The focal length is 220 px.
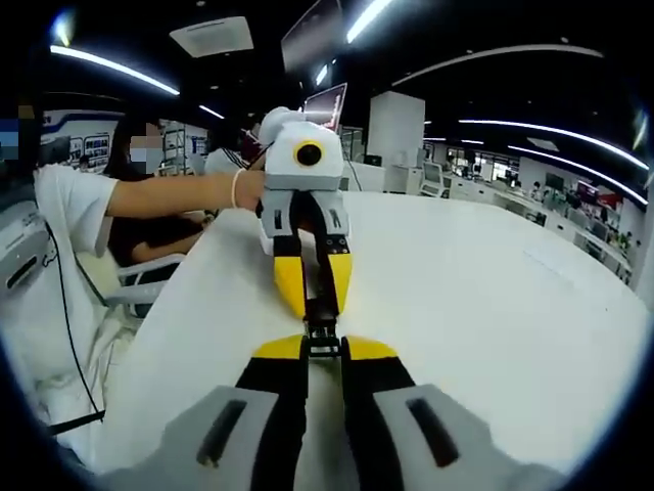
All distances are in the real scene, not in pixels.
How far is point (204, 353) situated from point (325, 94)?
3.375ft

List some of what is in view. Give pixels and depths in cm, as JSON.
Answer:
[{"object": "buckle", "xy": [321, 330], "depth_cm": 13.4}]

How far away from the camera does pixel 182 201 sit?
28.2 cm

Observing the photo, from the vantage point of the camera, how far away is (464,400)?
0.280 feet

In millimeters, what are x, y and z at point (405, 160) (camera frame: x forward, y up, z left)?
(4196, 1824, -1717)

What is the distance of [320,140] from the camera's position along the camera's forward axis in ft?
0.60

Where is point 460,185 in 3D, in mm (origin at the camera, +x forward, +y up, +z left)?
(2494, 813, -1871)

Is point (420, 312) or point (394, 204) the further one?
point (394, 204)

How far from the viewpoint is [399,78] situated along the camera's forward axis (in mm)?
3282

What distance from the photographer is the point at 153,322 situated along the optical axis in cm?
11.8

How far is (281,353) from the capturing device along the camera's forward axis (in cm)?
8.9

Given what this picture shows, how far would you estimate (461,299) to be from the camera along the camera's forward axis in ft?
0.62

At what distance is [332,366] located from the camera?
115mm

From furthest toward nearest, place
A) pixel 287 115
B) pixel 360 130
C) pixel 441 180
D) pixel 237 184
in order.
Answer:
pixel 360 130
pixel 441 180
pixel 237 184
pixel 287 115

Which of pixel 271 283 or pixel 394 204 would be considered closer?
pixel 271 283

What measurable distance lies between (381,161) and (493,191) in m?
3.01

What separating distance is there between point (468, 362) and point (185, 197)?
0.40 m
